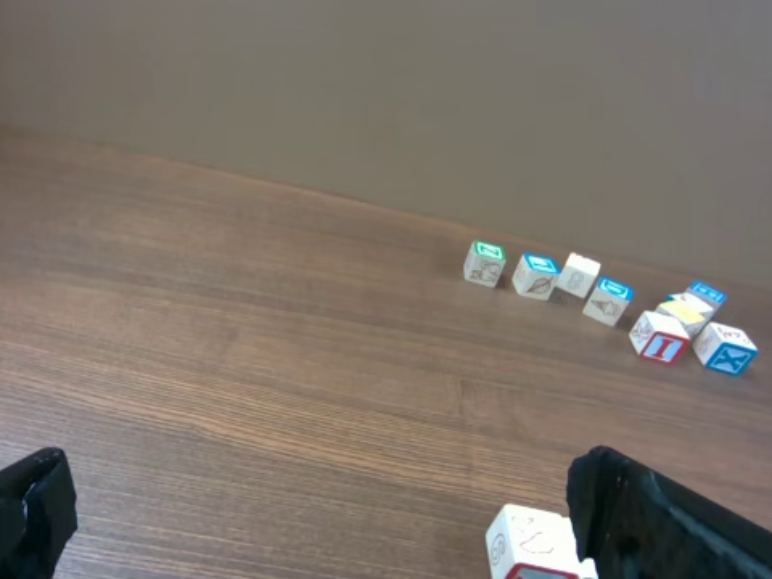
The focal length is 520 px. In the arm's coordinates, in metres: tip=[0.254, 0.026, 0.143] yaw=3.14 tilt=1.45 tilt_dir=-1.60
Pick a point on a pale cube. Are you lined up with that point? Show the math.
Pale cube: at (534, 275)
Spot straight below the gripper: below the picture
Offset right in the picture ≈ 0.218 m
Offset up in the picture ≈ 0.355 m
Picture right, in the arm's axes = (cos(yaw), sin(yaw)) = (cos(3.14), sin(3.14)) = (-1.000, 0.002)
Picture up, in the arm's axes = (-sin(yaw), cos(yaw)) = (-0.002, -1.000)
Move = offset right × picture right + offset up × picture up = 0.218 × (-1.000, 0.002) + 0.355 × (-0.002, -1.000) = (-0.219, -0.355) m
New position = tip + move = (0.254, 0.026) + (-0.219, -0.355) = (0.035, -0.329) m
Length of the move = √((-0.219)² + (-0.355)²) = 0.417 m
Lined up (within 0.02 m)? 0.417 ≥ 0.02, so no
